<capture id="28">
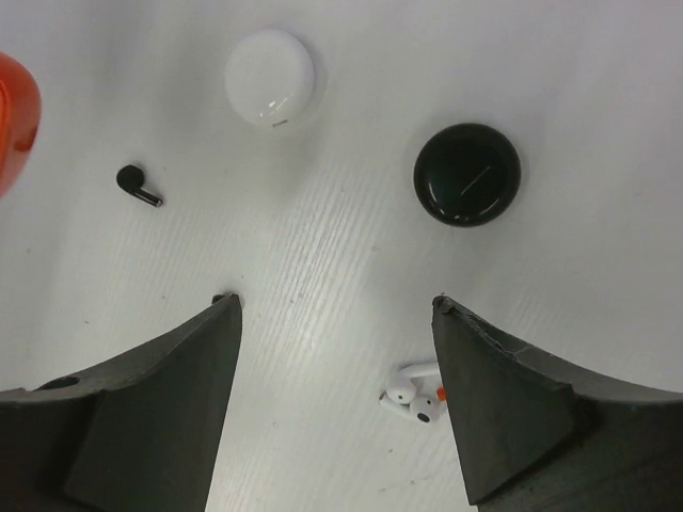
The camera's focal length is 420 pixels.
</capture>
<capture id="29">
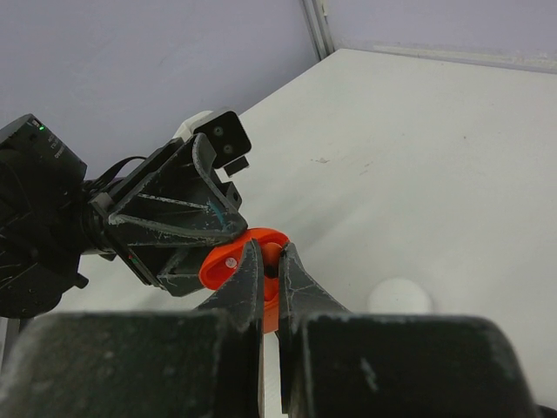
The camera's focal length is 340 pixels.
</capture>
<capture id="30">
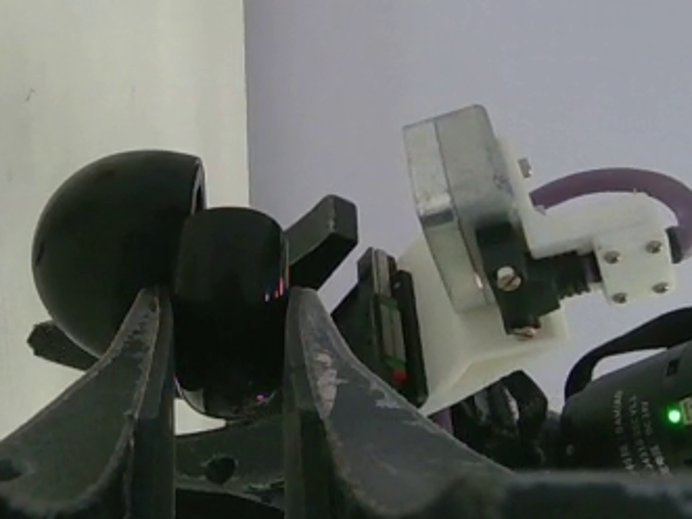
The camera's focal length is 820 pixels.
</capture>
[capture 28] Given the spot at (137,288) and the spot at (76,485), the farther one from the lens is the spot at (137,288).
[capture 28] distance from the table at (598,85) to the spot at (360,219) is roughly 128 mm
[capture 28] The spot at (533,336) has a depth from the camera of 206 mm.
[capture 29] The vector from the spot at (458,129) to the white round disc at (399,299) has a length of 242 mm.
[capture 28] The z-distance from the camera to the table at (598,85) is 190 mm.
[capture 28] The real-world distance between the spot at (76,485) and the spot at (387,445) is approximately 197 mm.
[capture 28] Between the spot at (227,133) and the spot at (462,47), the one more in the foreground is the spot at (462,47).
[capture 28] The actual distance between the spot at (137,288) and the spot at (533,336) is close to 237 mm.
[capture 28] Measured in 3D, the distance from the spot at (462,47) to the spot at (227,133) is 135 mm.
